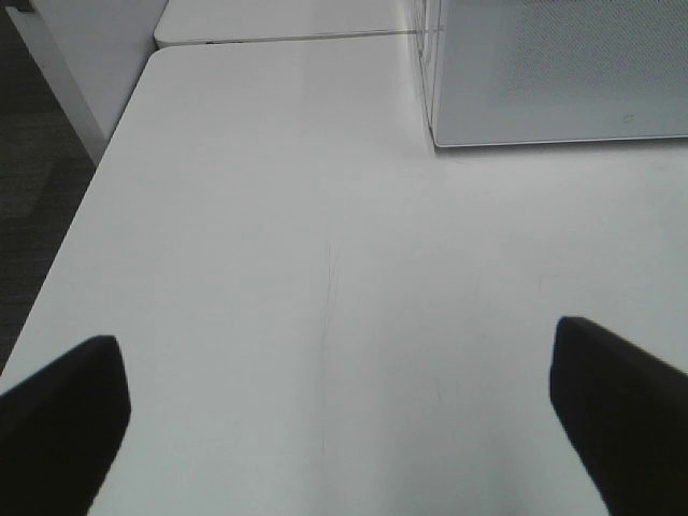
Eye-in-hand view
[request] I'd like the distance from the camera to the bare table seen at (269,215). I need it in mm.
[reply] 509mm
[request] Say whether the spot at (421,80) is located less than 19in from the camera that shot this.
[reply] nope
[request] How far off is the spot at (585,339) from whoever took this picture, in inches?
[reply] 4.2in
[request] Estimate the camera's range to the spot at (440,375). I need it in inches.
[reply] 15.3in
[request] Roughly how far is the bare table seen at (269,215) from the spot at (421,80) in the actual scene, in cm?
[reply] 26.5cm
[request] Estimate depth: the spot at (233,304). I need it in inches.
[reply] 17.5in
